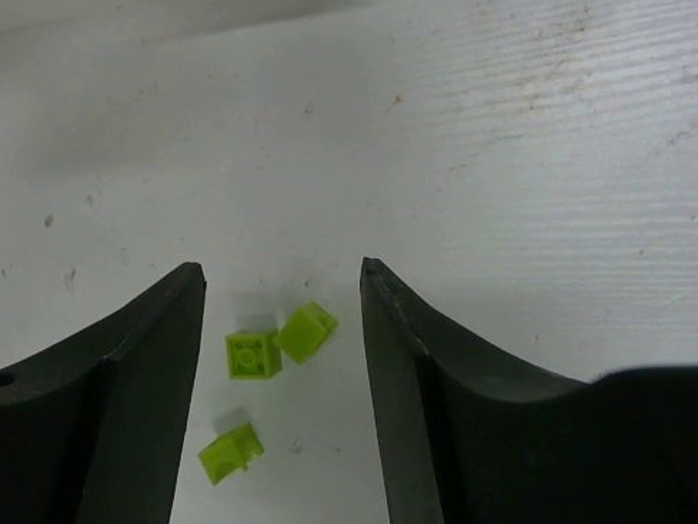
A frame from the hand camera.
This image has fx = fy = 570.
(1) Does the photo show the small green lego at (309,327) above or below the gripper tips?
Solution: The small green lego at (309,327) appears below the gripper tips in the photo.
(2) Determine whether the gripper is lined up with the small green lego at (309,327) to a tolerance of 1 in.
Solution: No
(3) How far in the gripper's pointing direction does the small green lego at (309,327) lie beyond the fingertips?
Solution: Estimated 0.009 m.
